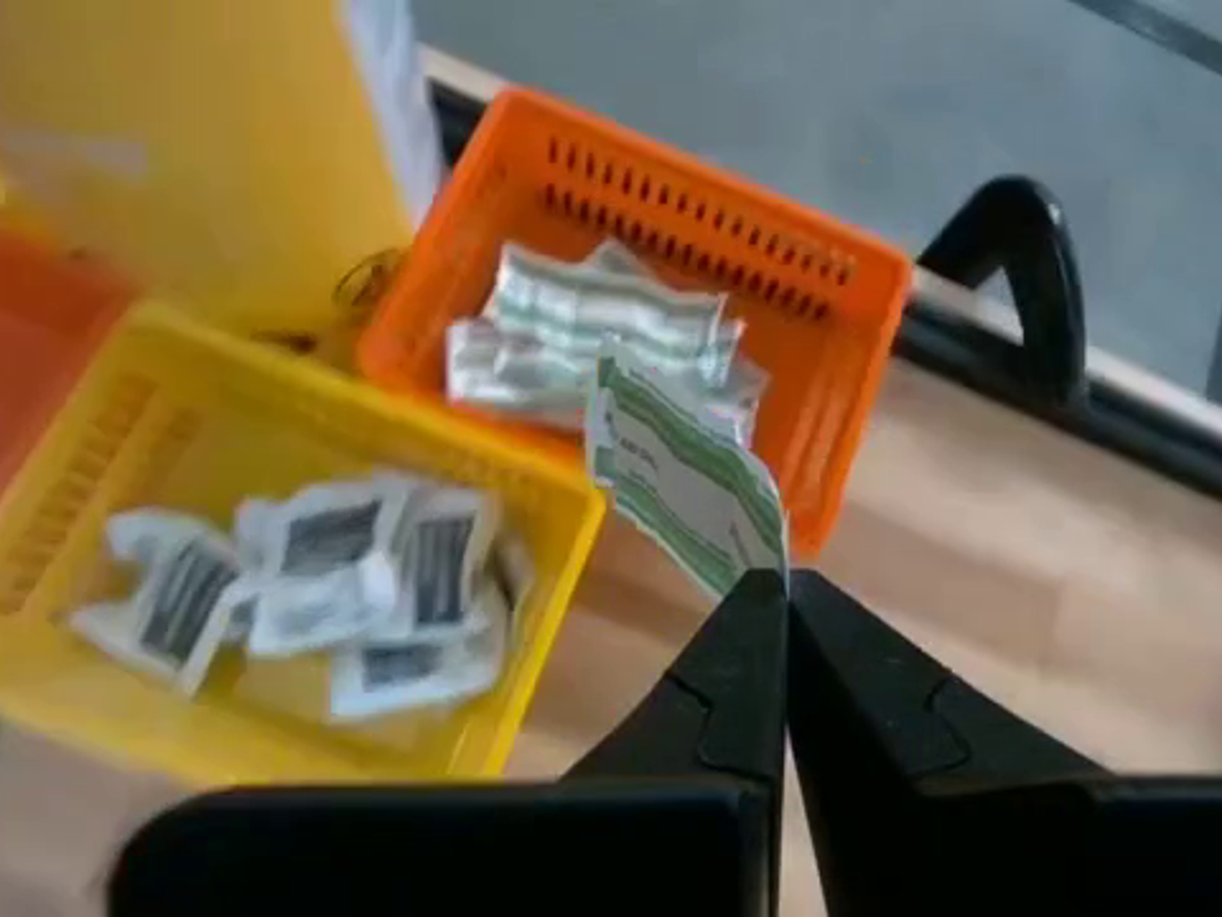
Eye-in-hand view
Query: Which way across the photo must the orange basket near x=563, y=182 be dragged so that it reaches the yellow basket near x=202, y=421? Answer right or left.
Result: left
Query: Is the yellow basket near x=202, y=421 too wide for a 0.06m grip?
Result: yes
Query: Tell me if the yellow basket near x=202, y=421 is up or down from the orange basket near x=563, y=182 in this photo.
Result: down
